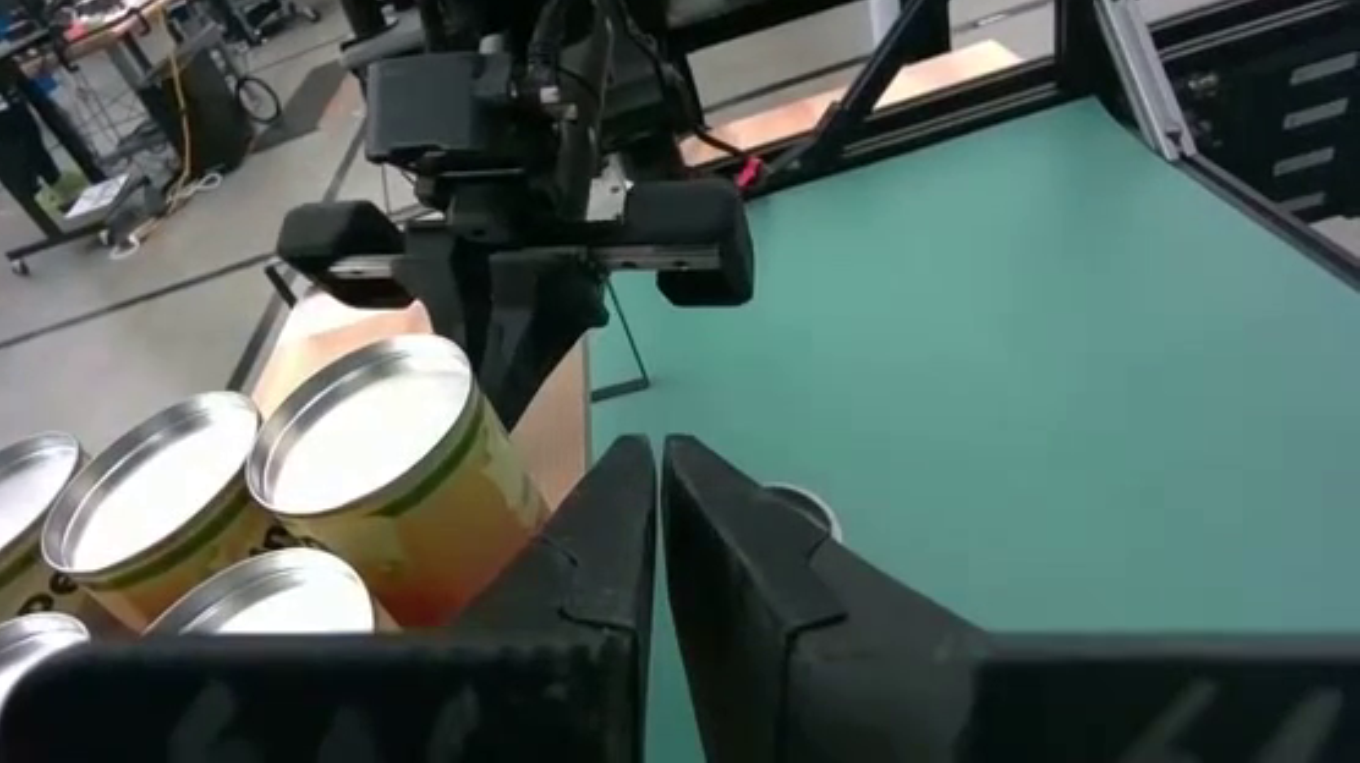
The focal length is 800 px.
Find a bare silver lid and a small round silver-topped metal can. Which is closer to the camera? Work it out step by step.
Bare silver lid: pixel (368, 419), depth ~ 21.8 cm
Small round silver-topped metal can: pixel (292, 593), depth ~ 17.2 cm
Comparison: 17.2 < 21.8
Closer: small round silver-topped metal can
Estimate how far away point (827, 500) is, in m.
0.442
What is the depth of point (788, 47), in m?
3.056
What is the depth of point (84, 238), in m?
4.109
